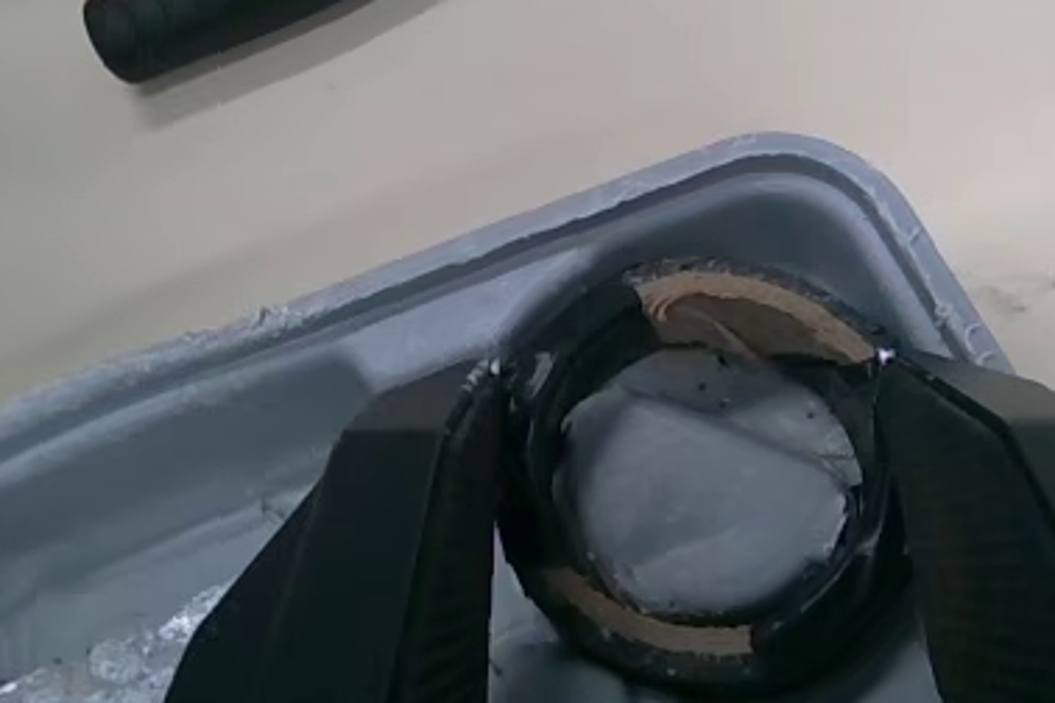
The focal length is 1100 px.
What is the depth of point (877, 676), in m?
0.10
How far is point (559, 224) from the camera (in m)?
0.12
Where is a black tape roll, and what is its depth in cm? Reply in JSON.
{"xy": [774, 319], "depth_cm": 11.4}
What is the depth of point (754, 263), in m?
0.12
